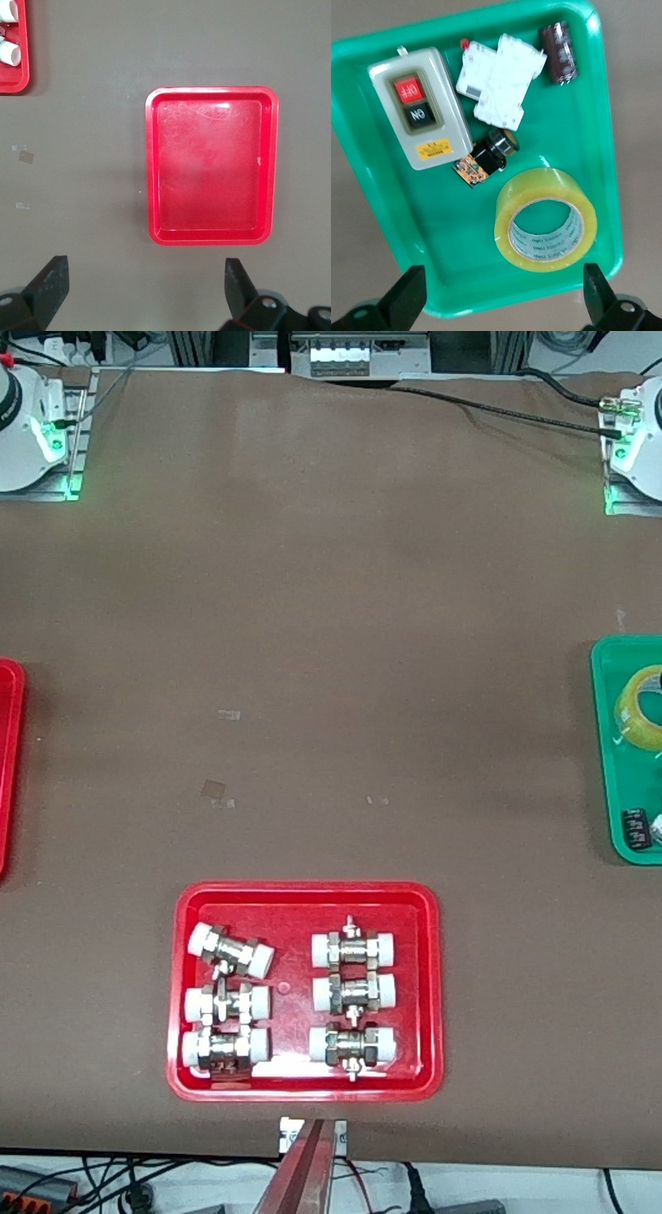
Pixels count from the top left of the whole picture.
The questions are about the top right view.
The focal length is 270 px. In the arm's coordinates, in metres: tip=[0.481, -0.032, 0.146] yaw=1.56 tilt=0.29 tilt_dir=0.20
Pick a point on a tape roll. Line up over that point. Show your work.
Tape roll: pixel (546, 219)
Going straight down, the gripper lands at: (504, 173)
Offset right in the image ≈ 0.049 m
Offset up in the image ≈ -0.067 m
Image right, in the arm's axes = (cos(yaw), sin(yaw)) = (cos(1.56), sin(1.56)) = (0.011, 1.000)
Image up, in the arm's axes = (-sin(yaw), cos(yaw)) = (-1.000, 0.011)
Move = offset right × image right + offset up × image up = 0.049 × (0.011, 1.000) + (-0.067) × (-1.000, 0.011) = (0.068, 0.048) m
Target = tip + move = (0.481, -0.032) + (0.068, 0.048) = (0.549, 0.016) m
Distance to move = √(0.068² + 0.048²) = 0.083 m
Lined up already (within 0.02 m)? 0.083 ≥ 0.02, so no
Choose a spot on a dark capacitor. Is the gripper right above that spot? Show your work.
Dark capacitor: pixel (558, 52)
Going straight down, the gripper lands at: (504, 173)
Offset right in the image ≈ 0.055 m
Offset up in the image ≈ 0.126 m
Image right, in the arm's axes = (cos(yaw), sin(yaw)) = (cos(1.56), sin(1.56)) = (0.011, 1.000)
Image up, in the arm's axes = (-sin(yaw), cos(yaw)) = (-1.000, 0.011)
Move = offset right × image right + offset up × image up = 0.055 × (0.011, 1.000) + 0.126 × (-1.000, 0.011) = (-0.125, 0.056) m
Target = tip + move = (0.481, -0.032) + (-0.125, 0.056) = (0.356, 0.024) m
Distance to move = √((-0.125)² + 0.056²) = 0.137 m
Lined up (within 0.02 m)? 0.137 ≥ 0.02, so no
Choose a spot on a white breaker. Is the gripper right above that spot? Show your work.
White breaker: pixel (499, 77)
Going straight down, the gripper lands at: (504, 173)
Offset right in the image ≈ 0.000 m
Offset up in the image ≈ 0.106 m
Image right, in the arm's axes = (cos(yaw), sin(yaw)) = (cos(1.56), sin(1.56)) = (0.011, 1.000)
Image up, in the arm's axes = (-sin(yaw), cos(yaw)) = (-1.000, 0.011)
Move = offset right × image right + offset up × image up = 0.000 × (0.011, 1.000) + 0.106 × (-1.000, 0.011) = (-0.106, 0.001) m
Target = tip + move = (0.481, -0.032) + (-0.106, 0.001) = (0.375, -0.031) m
Distance to move = √((-0.106)² + 0.001²) = 0.106 m
Lined up (within 0.02 m)? 0.106 ≥ 0.02, so no
